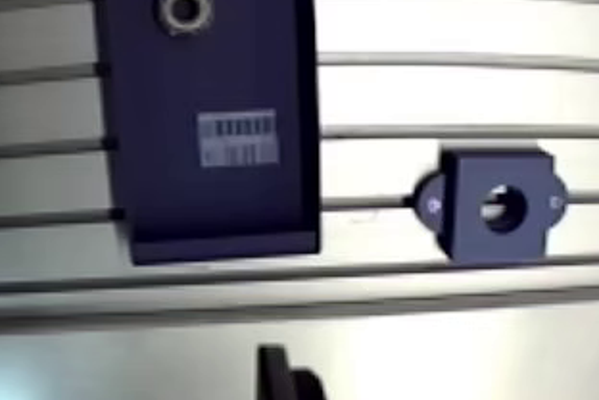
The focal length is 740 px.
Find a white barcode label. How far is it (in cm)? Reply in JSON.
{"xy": [235, 133], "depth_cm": 47.2}
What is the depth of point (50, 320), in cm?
52.6
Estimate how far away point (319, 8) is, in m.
0.447
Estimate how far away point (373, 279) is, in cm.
52.4
